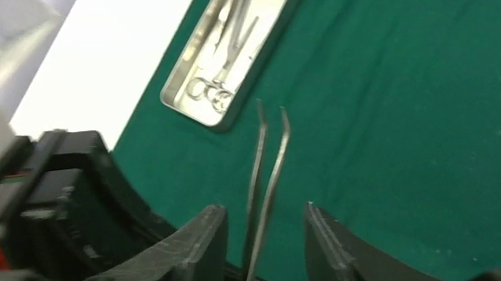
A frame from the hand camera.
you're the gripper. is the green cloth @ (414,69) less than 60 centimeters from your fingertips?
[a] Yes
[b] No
a
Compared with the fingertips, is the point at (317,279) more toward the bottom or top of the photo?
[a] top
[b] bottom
b
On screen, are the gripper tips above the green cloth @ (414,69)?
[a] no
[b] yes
a
